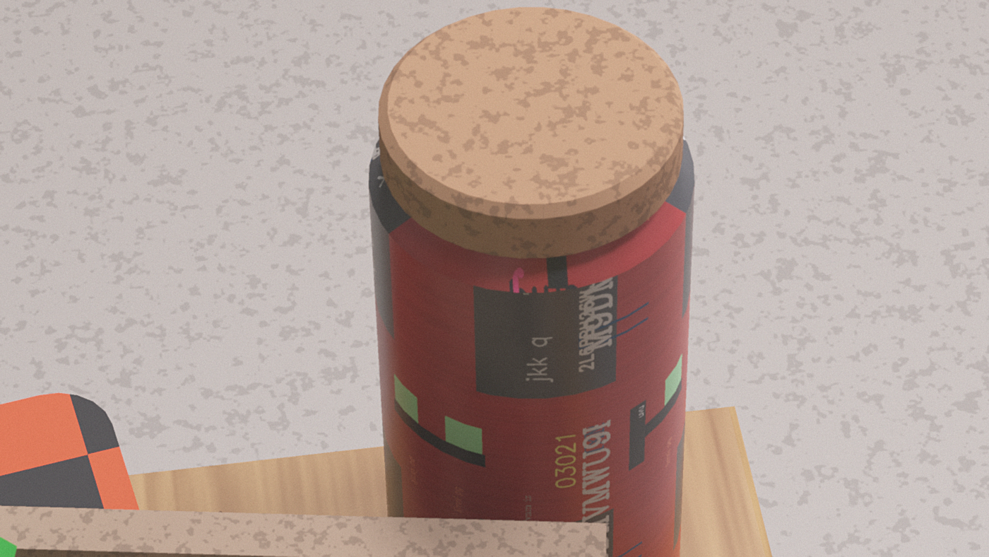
- Which is farther out, the spot at pixel x=713, y=107 or the jar at x=534, y=277?
- the spot at pixel x=713, y=107
- Estimate the distance that separates the spot at pixel x=931, y=522 and the jar at x=534, y=277. No need to be exact.
- 1.1 m
- what is distance of the spot at pixel x=686, y=101 to the camera
No need to be exact.
- 2.0 m
- The spot at pixel x=498, y=441 and the spot at pixel x=689, y=406: which is further from the camera?
- the spot at pixel x=689, y=406
